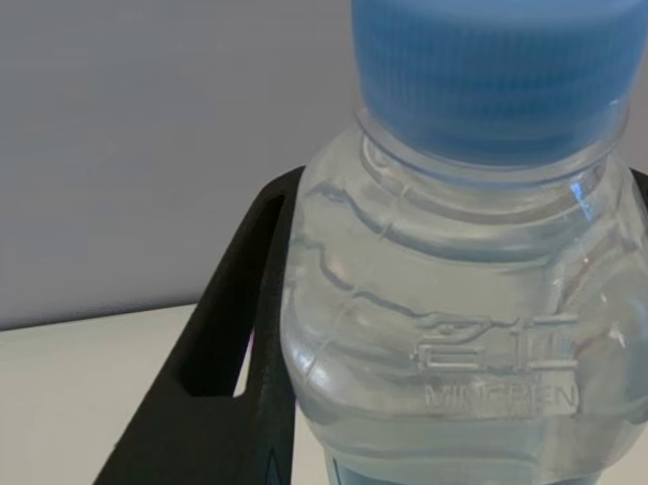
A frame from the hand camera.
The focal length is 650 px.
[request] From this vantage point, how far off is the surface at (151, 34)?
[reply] 27.0 centimetres.
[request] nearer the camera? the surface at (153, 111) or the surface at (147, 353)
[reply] The surface at (153, 111).
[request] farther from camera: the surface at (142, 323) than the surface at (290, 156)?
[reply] Yes.
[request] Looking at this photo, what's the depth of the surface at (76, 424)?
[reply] 34.1 centimetres.
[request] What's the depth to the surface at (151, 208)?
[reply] 33.5 centimetres.
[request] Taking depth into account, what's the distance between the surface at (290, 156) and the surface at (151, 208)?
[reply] 7.4 centimetres.
